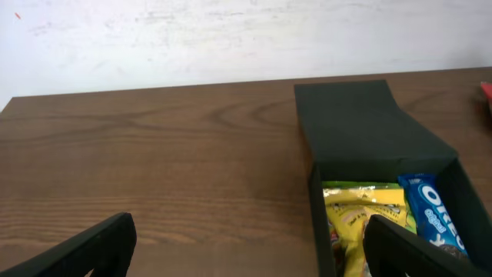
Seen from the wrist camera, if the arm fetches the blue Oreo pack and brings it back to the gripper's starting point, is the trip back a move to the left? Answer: Yes
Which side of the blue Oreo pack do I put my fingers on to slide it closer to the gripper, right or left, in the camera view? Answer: Right
